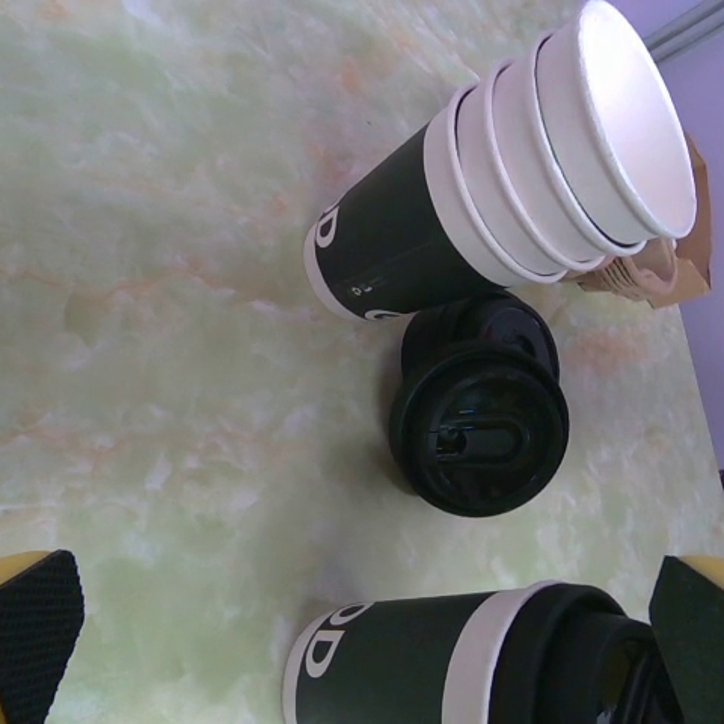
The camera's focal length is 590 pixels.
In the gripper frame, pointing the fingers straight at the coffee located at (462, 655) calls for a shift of 3 cm right and 9 cm down.
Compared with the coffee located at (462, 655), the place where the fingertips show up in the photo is higher.
